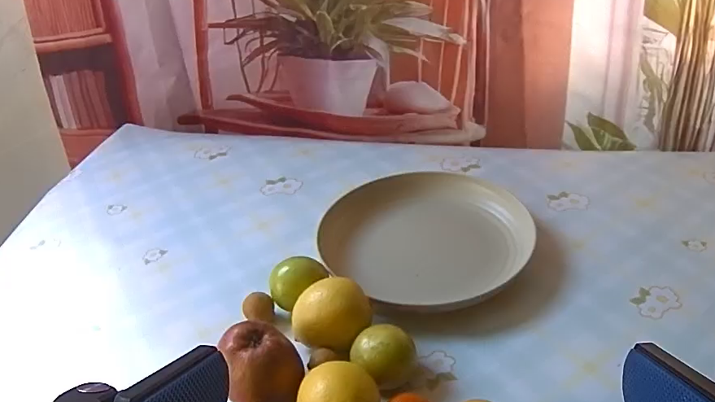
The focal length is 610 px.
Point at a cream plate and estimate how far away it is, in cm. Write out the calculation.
Pixel: (429, 238)
Edge pixels: (317, 241), (534, 241)
Size in the image = 534 - 317 = 217 px
Real size: about 19.2 cm
Depth = focal length * real size / size in the image = 610 * 19.2 / 217 = 54.0 cm
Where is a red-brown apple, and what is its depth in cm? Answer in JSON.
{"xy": [266, 370], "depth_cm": 38.4}
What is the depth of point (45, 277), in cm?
52.4
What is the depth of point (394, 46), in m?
0.77
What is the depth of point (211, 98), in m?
0.87
